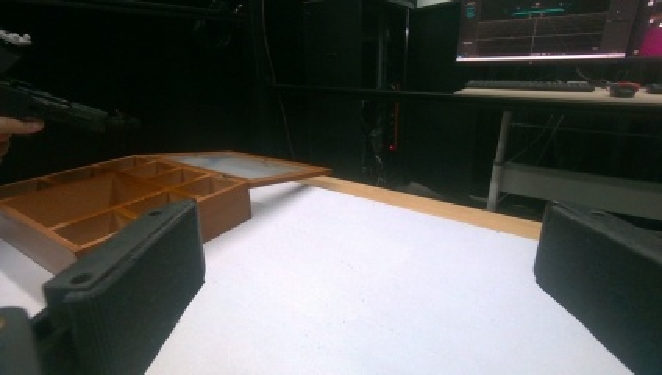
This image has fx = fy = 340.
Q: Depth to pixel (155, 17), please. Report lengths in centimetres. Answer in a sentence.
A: Pixel (155, 17) is at a depth of 106.4 centimetres.
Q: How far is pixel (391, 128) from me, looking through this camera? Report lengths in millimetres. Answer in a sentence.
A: In camera coordinates, pixel (391, 128) has a depth of 2207 millimetres.
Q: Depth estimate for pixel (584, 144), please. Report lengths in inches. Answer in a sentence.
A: In camera coordinates, pixel (584, 144) has a depth of 67.3 inches.
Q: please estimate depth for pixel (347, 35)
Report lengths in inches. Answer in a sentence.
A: Measured from the camera, pixel (347, 35) is 63.3 inches away.
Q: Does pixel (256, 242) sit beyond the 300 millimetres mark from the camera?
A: yes
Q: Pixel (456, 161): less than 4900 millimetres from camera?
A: yes
